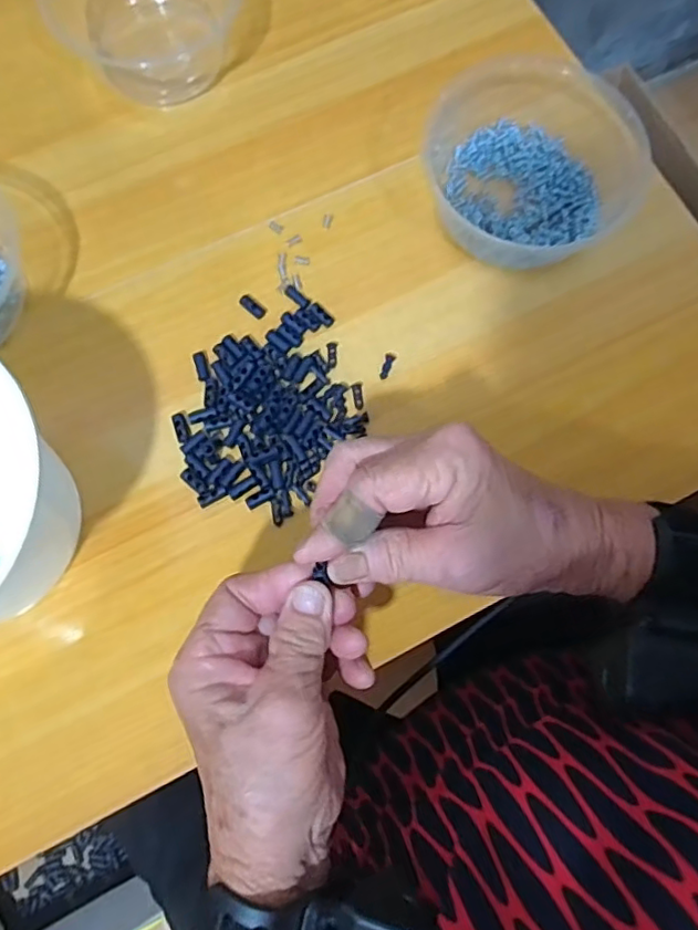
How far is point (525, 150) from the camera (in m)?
0.422
